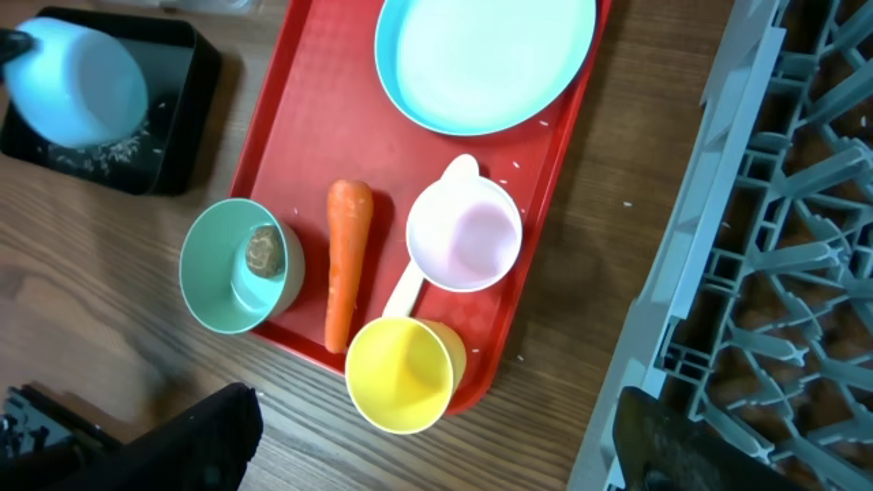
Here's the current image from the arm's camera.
Input: Where does the yellow cup sit laterally compared with the fingertips?
A. 2.2 cm to the right B. 2.2 cm to the left
Output: B.
Input: What's the sideways correction so the jaws line up with the binned carrot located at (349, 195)?
A. 7.0 cm to the left B. 7.0 cm to the right
Output: A.
Input: How far does the hand need to go straight ahead to be even with the yellow cup?
A. 10.6 cm B. 21.6 cm
Output: B.
Input: Looking down the gripper's axis, how far ahead of the tips is the binned carrot?
A. 27.6 cm B. 38.8 cm
Output: A.
